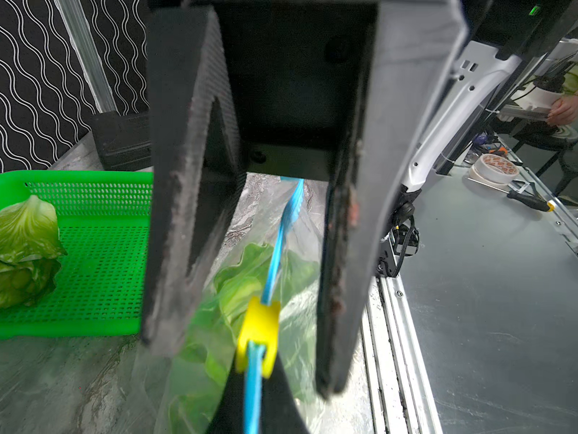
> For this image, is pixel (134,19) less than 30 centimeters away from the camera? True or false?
false
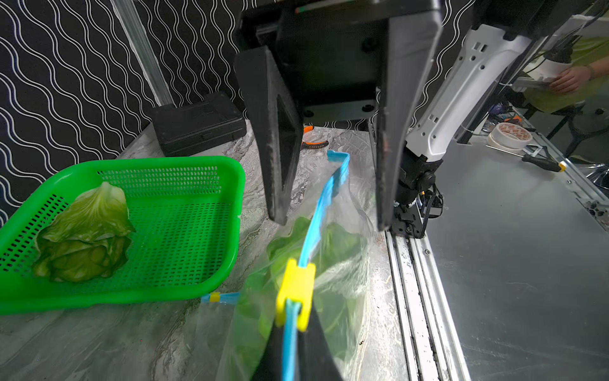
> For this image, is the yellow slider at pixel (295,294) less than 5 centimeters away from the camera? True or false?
false
